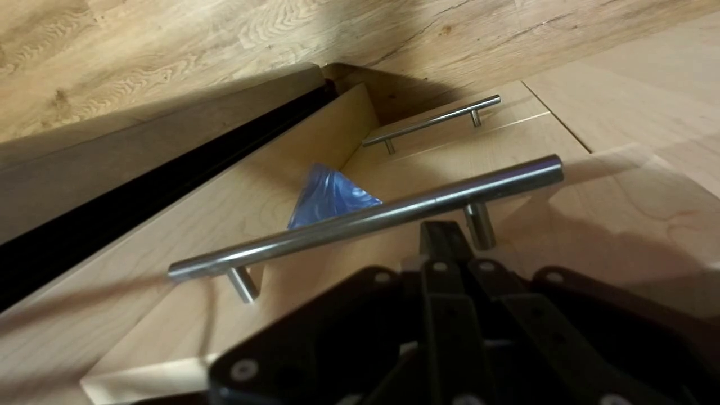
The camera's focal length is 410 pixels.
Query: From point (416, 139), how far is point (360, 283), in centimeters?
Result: Roughly 52.7 centimeters.
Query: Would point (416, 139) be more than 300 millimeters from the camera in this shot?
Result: yep
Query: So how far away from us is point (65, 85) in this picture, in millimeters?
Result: The depth is 1085 millimeters.
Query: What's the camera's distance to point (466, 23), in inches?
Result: About 33.0 inches.
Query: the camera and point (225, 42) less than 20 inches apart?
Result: nope
